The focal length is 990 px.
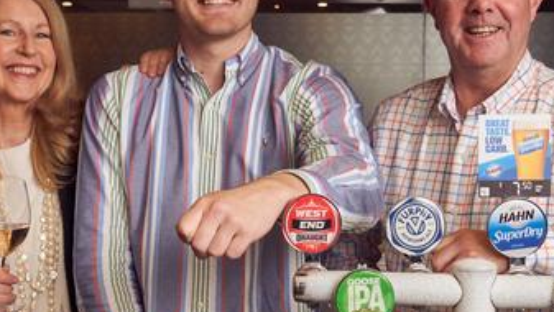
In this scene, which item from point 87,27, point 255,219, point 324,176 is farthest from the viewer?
point 87,27

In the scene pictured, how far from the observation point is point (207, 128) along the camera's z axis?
1.70 metres

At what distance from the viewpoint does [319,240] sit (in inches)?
43.5

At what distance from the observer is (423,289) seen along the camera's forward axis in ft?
3.38

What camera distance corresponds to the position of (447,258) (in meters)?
1.15

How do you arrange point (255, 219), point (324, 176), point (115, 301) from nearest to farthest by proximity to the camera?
point (255, 219) → point (324, 176) → point (115, 301)

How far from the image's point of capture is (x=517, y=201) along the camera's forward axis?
1.10 meters

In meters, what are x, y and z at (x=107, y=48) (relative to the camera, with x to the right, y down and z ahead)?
(-0.71, -0.45, 4.13)

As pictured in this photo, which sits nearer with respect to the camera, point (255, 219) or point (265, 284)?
point (255, 219)

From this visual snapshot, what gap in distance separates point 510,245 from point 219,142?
0.71 meters

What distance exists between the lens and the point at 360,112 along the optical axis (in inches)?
65.2

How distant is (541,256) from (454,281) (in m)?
0.32

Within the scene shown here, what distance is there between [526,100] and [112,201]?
749 mm

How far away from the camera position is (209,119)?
1702mm

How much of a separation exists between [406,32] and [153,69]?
2.51 metres

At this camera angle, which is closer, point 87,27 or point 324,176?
point 324,176

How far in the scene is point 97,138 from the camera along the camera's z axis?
5.65 ft

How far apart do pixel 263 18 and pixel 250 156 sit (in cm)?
250

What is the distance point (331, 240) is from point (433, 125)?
0.75 m

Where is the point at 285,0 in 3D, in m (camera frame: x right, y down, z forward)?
(0.03, -0.65, 4.11)

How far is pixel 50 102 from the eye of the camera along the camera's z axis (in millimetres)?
1935

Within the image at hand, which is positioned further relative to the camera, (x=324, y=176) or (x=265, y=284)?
(x=265, y=284)

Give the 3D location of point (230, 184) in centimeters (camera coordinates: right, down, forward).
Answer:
(-8, 5, 167)
